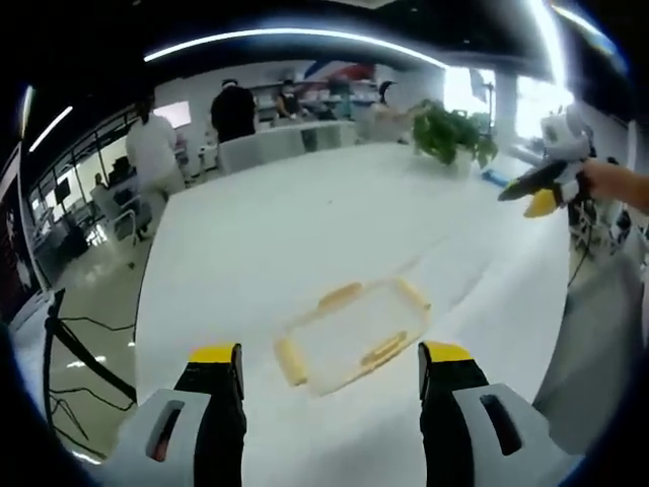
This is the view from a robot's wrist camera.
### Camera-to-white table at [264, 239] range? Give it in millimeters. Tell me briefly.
The camera is 441 mm from the white table at [264, 239].

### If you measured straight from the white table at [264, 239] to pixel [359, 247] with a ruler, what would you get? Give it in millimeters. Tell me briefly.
Around 199 mm, point to point.

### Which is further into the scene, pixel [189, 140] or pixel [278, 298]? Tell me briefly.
Looks like pixel [189, 140].

